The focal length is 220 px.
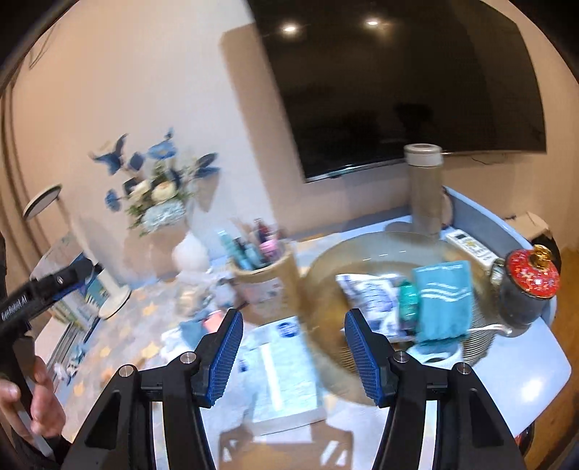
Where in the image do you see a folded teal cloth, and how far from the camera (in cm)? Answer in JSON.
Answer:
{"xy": [443, 300], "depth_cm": 22.7}

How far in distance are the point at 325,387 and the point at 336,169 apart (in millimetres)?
371

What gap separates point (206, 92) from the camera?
36.8cm

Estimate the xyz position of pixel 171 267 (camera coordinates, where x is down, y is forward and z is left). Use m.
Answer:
(0.035, 0.616, 0.373)

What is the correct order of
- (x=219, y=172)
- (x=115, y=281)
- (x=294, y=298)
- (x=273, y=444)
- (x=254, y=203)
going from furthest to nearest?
(x=115, y=281), (x=254, y=203), (x=219, y=172), (x=294, y=298), (x=273, y=444)

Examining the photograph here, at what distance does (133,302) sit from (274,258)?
0.510 m

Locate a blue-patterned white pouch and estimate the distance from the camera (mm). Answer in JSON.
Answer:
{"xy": [369, 293], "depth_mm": 278}

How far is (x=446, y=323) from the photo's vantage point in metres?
0.204

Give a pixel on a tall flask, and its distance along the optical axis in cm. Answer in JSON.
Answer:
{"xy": [423, 191], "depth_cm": 34.9}

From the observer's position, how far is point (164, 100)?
1.176 ft

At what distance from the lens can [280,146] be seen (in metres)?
0.460

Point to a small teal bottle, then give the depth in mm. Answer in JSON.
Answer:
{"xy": [409, 300], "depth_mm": 246}

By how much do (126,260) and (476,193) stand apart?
1.189 metres

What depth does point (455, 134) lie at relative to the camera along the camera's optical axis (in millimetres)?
353

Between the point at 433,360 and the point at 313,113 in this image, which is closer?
the point at 433,360

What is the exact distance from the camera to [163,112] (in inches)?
14.79

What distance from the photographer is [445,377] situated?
6.1cm

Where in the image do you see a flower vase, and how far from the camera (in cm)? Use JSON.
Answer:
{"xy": [188, 252], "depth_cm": 48.3}

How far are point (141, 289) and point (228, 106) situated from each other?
1.872 feet

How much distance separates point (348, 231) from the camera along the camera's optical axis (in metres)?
0.529

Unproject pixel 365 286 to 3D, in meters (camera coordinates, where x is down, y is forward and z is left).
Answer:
(0.041, 0.293, -0.100)

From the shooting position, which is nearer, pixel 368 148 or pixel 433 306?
pixel 433 306

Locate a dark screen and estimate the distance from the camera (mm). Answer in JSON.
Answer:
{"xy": [398, 90], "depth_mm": 311}
